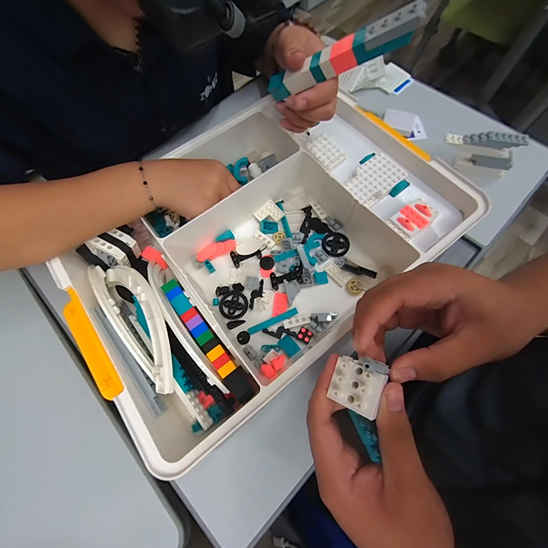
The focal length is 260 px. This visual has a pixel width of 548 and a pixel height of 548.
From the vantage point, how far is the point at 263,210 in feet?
1.207

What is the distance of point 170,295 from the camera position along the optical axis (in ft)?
0.903

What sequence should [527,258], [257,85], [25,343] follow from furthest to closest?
[527,258] > [257,85] > [25,343]

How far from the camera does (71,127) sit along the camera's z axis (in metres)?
0.315

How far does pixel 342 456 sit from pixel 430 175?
316 mm

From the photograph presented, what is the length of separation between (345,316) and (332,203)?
148 millimetres

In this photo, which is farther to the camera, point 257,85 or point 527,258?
point 527,258

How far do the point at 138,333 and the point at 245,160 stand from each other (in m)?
0.274

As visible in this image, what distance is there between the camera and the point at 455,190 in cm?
30.6

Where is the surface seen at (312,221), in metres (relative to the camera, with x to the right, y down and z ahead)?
(0.054, -0.074, 0.369)

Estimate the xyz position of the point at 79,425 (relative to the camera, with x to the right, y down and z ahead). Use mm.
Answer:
(-263, 206, 356)

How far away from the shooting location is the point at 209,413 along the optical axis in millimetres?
269

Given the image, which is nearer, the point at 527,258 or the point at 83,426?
the point at 83,426

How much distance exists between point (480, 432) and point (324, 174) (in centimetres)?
31.1

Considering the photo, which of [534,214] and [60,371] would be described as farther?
[534,214]

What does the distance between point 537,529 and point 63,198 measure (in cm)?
45.2

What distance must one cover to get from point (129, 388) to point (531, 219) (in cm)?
141.7

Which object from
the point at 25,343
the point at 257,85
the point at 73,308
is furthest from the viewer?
the point at 257,85

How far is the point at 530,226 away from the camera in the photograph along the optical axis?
1.017 m

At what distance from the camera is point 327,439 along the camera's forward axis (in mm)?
175

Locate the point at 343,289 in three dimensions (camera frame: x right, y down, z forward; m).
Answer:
(0.088, 0.020, 0.332)

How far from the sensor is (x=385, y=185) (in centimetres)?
31.8

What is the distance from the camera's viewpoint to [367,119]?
345 millimetres
